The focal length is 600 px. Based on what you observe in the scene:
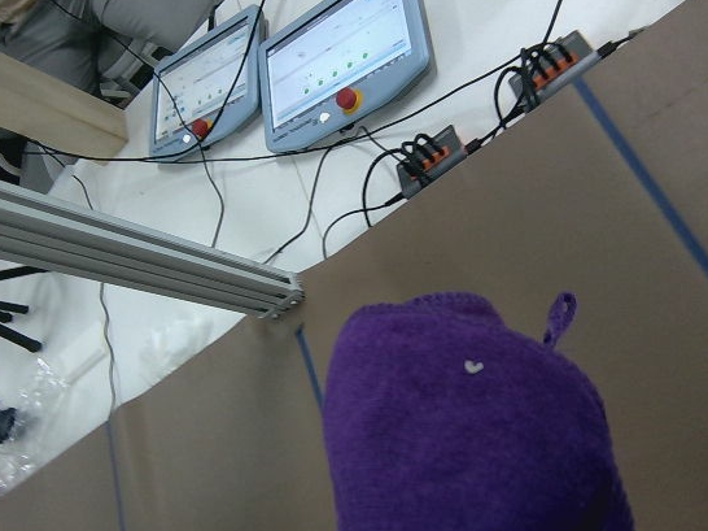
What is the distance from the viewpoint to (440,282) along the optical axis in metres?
0.61

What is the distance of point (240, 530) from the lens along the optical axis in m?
0.70

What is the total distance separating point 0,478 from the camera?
125.1 centimetres

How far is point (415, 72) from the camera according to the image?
790mm

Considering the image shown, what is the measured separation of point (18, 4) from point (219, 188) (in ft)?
2.51

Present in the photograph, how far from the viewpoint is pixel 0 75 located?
107.0cm

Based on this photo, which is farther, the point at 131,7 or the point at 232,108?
the point at 131,7

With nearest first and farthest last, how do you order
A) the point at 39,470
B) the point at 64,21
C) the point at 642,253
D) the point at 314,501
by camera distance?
the point at 642,253
the point at 314,501
the point at 39,470
the point at 64,21

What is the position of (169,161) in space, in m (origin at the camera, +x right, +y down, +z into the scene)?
(-0.350, -0.197, 1.128)

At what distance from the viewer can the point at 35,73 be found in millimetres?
1148

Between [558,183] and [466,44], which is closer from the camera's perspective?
[558,183]

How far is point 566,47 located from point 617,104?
14.8cm

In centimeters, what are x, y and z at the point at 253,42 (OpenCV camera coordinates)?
(-17.1, -38.0, 101.4)

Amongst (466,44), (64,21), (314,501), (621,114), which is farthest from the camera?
(64,21)

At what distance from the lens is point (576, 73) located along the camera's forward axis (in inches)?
25.60

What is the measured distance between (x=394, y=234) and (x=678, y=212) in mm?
275

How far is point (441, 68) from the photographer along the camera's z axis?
0.80 meters

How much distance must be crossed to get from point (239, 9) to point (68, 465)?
847mm

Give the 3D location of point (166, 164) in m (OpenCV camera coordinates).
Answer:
(-0.365, -0.197, 1.160)

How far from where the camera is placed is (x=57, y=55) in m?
1.44

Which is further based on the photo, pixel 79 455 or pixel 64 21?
pixel 64 21

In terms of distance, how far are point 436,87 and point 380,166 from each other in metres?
0.13

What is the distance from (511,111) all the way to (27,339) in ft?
3.61
